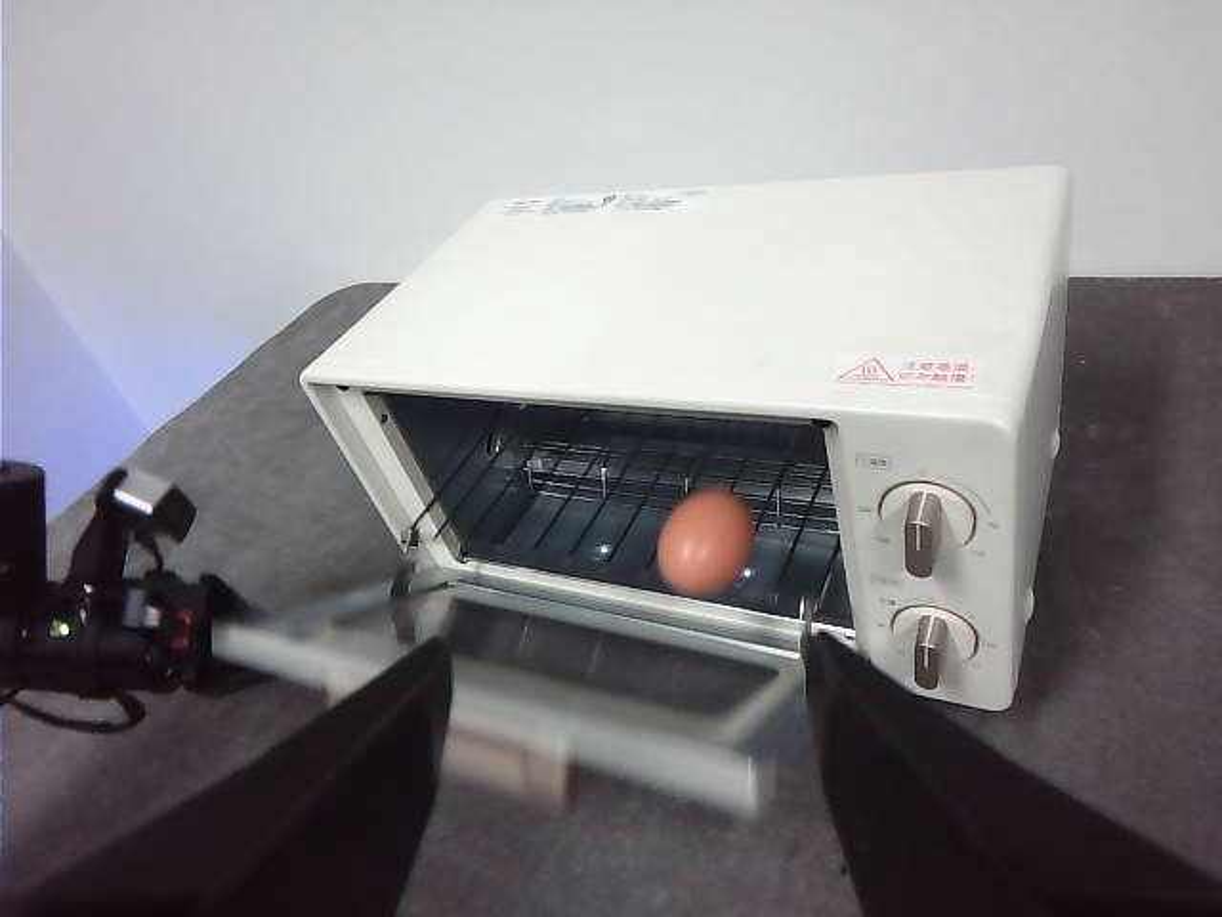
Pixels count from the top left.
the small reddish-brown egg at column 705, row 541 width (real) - 5.0 cm
